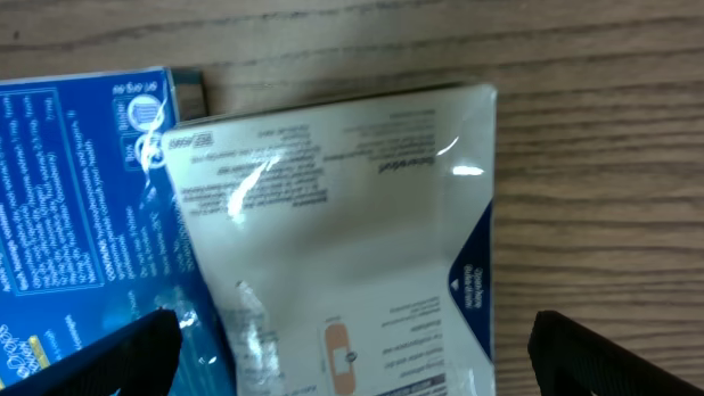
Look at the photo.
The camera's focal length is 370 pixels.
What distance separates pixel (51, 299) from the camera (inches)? The depth is 4.1 inches.
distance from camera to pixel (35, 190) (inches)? Close to 3.8 inches.
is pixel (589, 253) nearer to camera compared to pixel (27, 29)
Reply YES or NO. NO
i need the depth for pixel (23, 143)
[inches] That's 3.6 inches.
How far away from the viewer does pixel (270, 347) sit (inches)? Roughly 4.0 inches.
